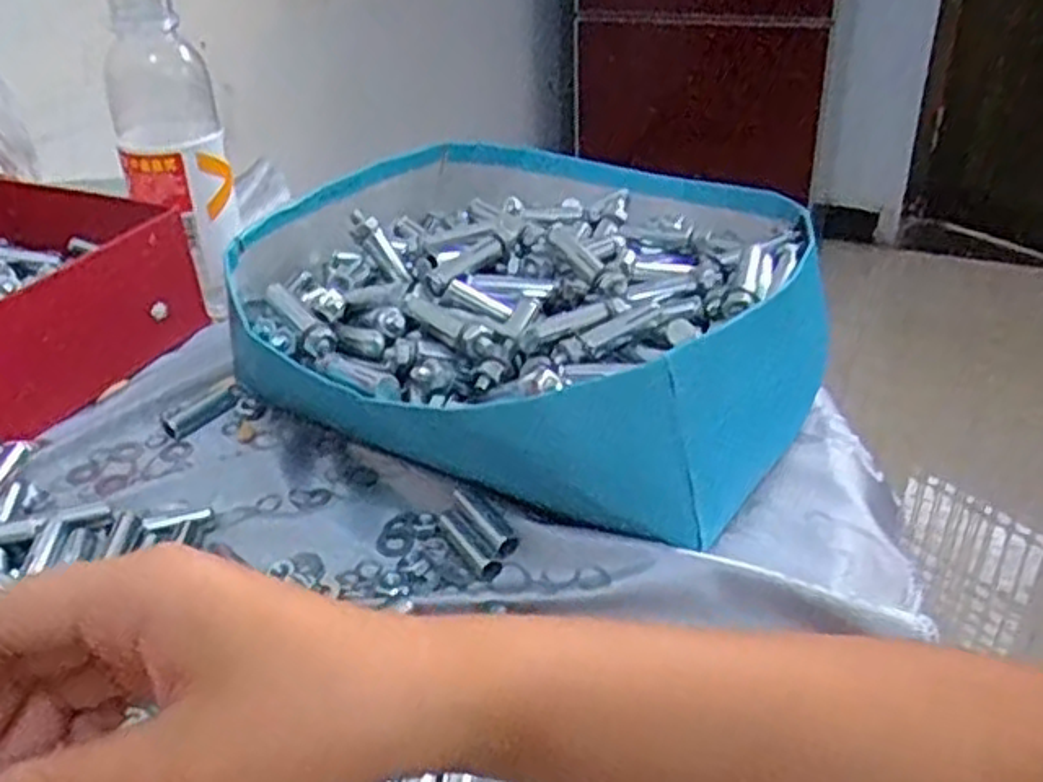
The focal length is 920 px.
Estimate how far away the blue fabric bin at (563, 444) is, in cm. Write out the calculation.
Edges: (228, 249), (818, 391)
Physical span ≈ 32.6 cm
Apparent span = √((818 - 228)² + (391 - 249)²) = 607 px
Distance = focal length · physical span / apparent span = 920 · 32.6 / 607 = 49.4 cm
